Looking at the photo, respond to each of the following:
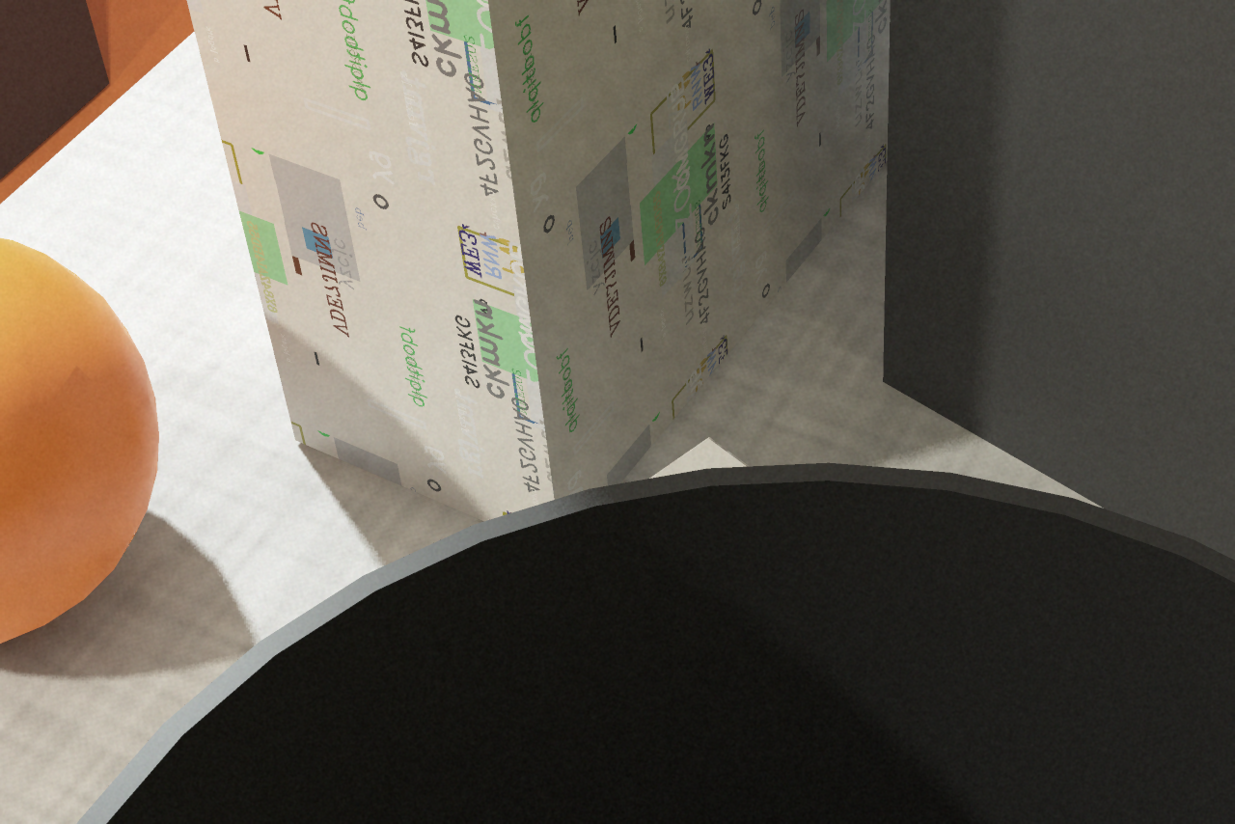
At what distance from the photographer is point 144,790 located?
244 millimetres

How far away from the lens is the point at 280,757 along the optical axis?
0.864 feet

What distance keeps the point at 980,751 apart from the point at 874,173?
0.614ft

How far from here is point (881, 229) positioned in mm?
447

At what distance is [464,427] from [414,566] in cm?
11.8

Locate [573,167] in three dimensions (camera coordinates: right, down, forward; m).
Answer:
(-0.007, -0.038, 0.345)

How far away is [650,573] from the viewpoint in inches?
10.91

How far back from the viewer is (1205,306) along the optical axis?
343 millimetres

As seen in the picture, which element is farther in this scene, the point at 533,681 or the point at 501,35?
the point at 501,35

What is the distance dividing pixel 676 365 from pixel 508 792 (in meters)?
0.13

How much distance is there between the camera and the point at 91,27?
1802 mm

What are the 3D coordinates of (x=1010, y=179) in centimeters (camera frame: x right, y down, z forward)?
(6.4, -3.8, 35.8)

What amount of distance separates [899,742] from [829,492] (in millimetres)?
48

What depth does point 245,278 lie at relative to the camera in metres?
0.45

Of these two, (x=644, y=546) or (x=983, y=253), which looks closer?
(x=644, y=546)

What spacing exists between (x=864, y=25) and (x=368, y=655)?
0.677 ft

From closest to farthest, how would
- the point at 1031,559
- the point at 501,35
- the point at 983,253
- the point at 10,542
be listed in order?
the point at 1031,559 < the point at 501,35 < the point at 10,542 < the point at 983,253

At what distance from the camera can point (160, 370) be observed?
1.416 ft

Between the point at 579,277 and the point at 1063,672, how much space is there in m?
0.12

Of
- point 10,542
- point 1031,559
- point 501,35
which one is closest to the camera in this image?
point 1031,559

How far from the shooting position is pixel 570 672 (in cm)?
28.5

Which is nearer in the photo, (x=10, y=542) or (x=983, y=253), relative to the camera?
(x=10, y=542)

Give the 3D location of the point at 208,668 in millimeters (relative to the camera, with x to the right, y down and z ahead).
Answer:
(-70, 44, 377)
